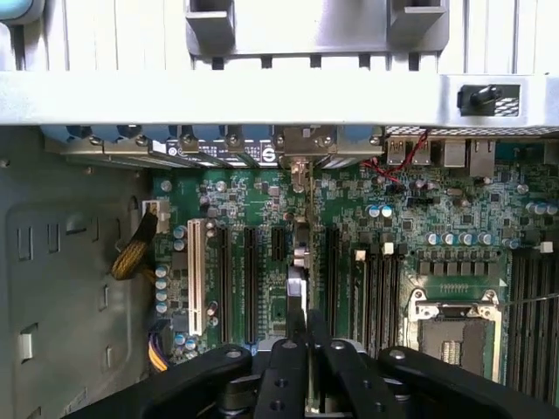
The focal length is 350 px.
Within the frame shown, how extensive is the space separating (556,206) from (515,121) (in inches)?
8.03

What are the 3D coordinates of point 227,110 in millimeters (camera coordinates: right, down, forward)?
(-16, -32, 106)

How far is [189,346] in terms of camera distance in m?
0.264

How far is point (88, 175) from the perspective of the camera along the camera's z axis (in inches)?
7.38

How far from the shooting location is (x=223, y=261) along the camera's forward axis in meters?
0.257

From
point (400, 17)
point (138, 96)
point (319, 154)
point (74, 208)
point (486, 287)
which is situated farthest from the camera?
point (486, 287)

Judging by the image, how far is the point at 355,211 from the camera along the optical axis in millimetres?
261

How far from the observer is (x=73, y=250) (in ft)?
0.578

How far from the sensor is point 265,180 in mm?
260

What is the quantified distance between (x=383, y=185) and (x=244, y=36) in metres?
0.158

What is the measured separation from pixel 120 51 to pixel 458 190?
28.2cm

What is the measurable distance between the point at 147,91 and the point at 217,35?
178mm

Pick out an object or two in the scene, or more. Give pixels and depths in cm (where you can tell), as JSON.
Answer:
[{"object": "gpu", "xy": [300, 253]}, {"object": "green motherboard", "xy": [419, 217], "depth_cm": 26.0}]

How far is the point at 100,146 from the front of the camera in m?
0.150

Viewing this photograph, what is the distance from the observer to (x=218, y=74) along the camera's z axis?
0.105 meters

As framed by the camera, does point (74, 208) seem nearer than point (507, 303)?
Yes

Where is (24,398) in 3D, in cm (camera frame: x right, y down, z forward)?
(-10.7, 7.8, 14.3)

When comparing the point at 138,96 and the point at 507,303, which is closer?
the point at 138,96
